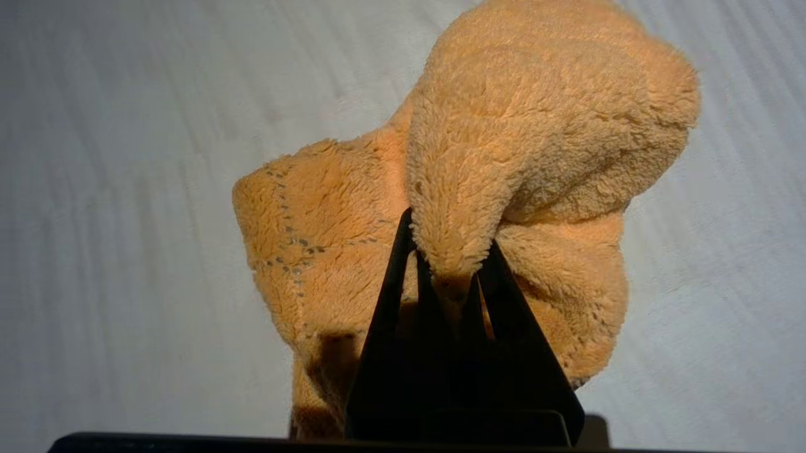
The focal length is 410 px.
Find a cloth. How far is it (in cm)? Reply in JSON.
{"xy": [534, 126], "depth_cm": 9.6}
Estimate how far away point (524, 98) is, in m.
0.096
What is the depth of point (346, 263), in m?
0.131
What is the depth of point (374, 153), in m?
0.138
